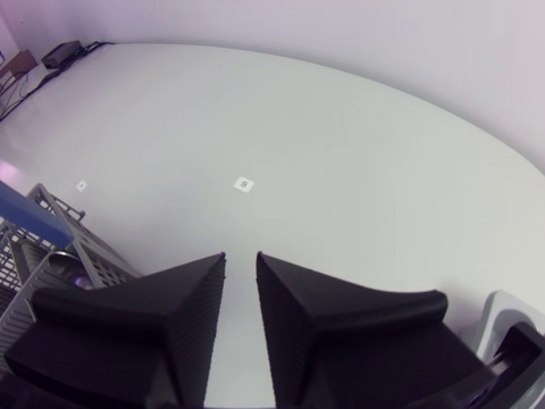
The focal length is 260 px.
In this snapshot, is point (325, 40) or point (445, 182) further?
point (325, 40)

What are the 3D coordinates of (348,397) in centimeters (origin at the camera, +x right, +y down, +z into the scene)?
(1.3, 3.0, 3.1)

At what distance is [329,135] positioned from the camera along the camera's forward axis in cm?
29.8

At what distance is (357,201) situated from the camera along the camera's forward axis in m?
0.251

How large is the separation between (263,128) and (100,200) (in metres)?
0.227

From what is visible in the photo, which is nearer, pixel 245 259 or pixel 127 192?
pixel 245 259

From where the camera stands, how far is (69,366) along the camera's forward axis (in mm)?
27

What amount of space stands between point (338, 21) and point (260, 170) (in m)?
0.271

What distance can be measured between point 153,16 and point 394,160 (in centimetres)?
60.9

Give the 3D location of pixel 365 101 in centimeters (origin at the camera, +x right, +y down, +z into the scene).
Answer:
(13.3, -14.2, 32.8)

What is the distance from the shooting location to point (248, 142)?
300 millimetres

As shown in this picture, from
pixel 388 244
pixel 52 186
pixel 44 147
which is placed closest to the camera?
pixel 388 244

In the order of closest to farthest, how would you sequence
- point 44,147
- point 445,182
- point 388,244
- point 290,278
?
point 290,278, point 388,244, point 445,182, point 44,147

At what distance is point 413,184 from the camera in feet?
0.840

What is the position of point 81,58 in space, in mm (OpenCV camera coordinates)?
(-636, -494, 590)

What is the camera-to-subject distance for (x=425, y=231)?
0.748 feet

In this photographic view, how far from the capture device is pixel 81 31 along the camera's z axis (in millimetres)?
607

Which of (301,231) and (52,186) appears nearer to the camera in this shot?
(301,231)

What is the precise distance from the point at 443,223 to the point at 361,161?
0.115 meters

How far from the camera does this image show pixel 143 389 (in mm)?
28

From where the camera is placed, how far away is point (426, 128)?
29.7 cm

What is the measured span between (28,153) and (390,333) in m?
0.624

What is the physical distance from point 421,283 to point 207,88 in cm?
39.0
